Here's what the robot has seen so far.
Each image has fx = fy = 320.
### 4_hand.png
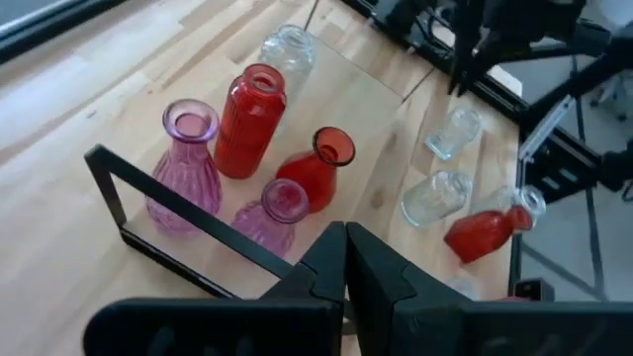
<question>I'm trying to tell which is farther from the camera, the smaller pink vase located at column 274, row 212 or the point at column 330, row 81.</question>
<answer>The point at column 330, row 81.</answer>
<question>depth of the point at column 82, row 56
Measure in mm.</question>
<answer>Approx. 403 mm.</answer>
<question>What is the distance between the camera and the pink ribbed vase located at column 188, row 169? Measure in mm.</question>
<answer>Approx. 239 mm.</answer>
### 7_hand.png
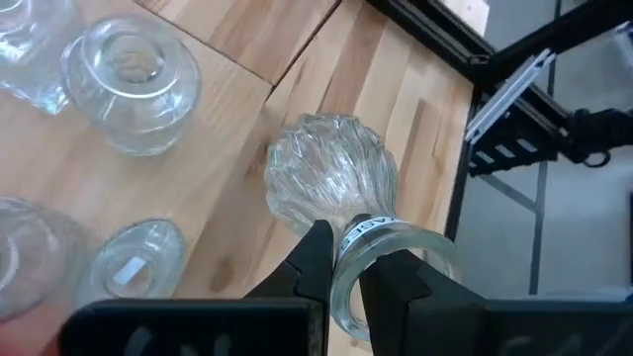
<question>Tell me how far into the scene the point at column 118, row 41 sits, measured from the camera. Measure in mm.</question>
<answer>Approx. 165 mm.</answer>
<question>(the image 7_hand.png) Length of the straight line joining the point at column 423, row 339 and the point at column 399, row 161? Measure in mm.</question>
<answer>Approx. 379 mm.</answer>
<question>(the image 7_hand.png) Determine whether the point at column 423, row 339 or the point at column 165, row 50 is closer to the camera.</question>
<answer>The point at column 423, row 339.</answer>
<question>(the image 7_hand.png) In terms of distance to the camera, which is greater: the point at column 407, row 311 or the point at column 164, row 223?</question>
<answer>The point at column 164, row 223.</answer>
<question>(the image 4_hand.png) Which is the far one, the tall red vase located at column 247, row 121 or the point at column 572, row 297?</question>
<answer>The point at column 572, row 297.</answer>
